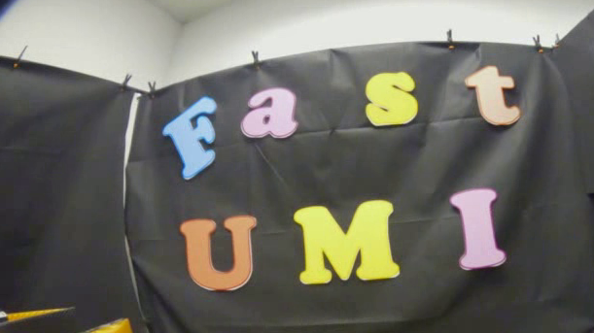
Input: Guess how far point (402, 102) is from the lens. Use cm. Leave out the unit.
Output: 115.1
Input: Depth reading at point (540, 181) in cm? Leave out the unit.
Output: 87.3
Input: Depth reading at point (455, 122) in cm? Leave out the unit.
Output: 105.7
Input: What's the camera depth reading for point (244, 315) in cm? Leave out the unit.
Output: 102.2
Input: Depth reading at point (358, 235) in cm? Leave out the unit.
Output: 103.1
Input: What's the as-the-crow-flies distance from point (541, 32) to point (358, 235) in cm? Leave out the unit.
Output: 161.7
